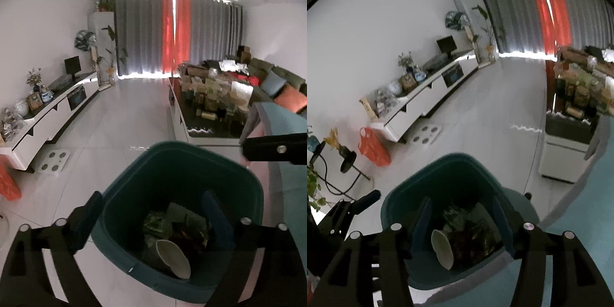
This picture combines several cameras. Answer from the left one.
Q: Please determine how far apart pixel <94, 168> and the teal bin seen at <255, 187> are. [m] Roughly is fine.
A: 1.1 metres
Q: Find the distance between pixel <42, 143> and the camera. [m] Roughly is fine.
A: 1.1 metres
Q: Compared with pixel <111, 44>, is the teal bin seen at <255, 187> closer to the camera? Write 1 for yes and 0 for no.
A: 1
Q: For pixel <126, 91> and pixel <94, 168>, which is farther from the camera?
A: pixel <126, 91>
